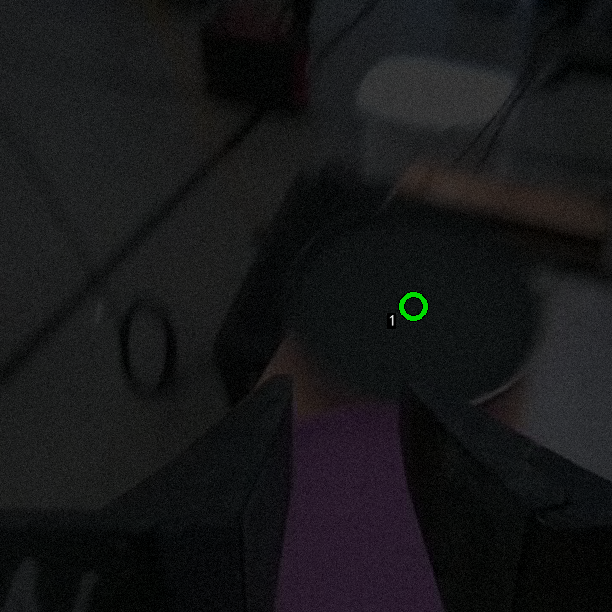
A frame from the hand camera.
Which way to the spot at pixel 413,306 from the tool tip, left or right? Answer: I'd say right.
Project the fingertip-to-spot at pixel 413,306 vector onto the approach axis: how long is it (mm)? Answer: Roughly 319 mm ahead of the tips.
